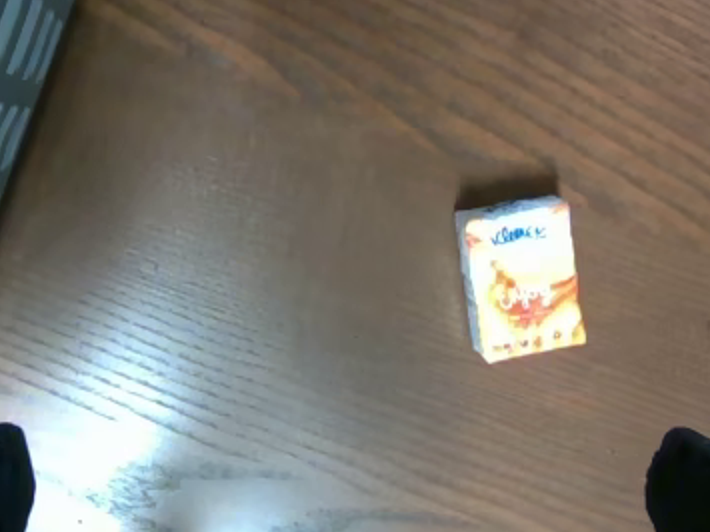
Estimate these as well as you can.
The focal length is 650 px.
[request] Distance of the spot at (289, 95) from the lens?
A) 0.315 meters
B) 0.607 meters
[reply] A) 0.315 meters
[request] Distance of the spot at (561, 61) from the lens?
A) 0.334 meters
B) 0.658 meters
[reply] A) 0.334 meters
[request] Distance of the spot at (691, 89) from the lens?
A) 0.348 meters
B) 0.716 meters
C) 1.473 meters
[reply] A) 0.348 meters
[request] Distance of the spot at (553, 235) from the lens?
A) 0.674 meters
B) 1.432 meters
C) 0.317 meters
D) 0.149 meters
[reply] C) 0.317 meters
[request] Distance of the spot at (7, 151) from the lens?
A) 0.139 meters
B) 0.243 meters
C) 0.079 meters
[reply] B) 0.243 meters
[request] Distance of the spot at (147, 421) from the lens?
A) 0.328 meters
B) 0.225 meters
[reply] A) 0.328 meters
